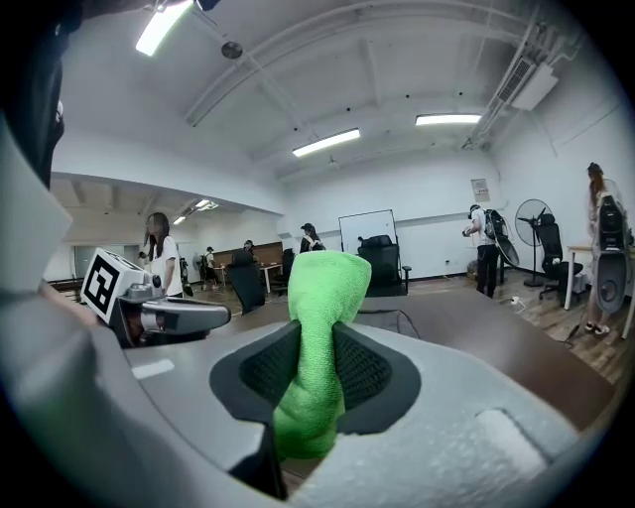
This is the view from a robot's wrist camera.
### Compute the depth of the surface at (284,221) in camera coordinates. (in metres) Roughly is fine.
4.03 m

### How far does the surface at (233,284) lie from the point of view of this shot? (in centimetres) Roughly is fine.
123 cm

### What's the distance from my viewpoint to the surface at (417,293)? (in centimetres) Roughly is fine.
246 cm

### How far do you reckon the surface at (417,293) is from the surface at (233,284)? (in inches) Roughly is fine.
116 in

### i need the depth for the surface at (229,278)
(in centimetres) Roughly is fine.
121 cm

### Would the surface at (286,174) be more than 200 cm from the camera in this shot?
yes

